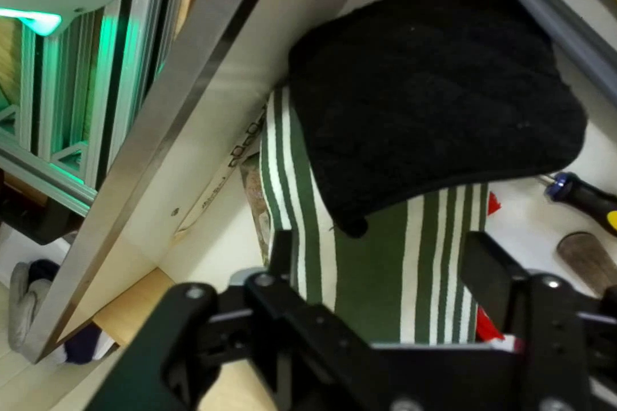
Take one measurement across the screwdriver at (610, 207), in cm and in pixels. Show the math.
Actual size ~ 2.3 cm
Edge pixels: (602, 227), (616, 196)
Apparent size = sqrt((616 - 602)**2 + (227 - 196)**2) = 34 px
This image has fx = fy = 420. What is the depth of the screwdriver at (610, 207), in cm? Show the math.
Depth = focal length * actual size / apparent size = 420 * 2.3 / 34 = 28.4 cm
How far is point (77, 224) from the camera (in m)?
0.443
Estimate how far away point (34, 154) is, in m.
0.406
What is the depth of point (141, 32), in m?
0.314
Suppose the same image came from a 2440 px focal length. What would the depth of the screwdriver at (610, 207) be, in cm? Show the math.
Depth = focal length * actual size / apparent size = 2440 * 2.3 / 34 = 165.1 cm
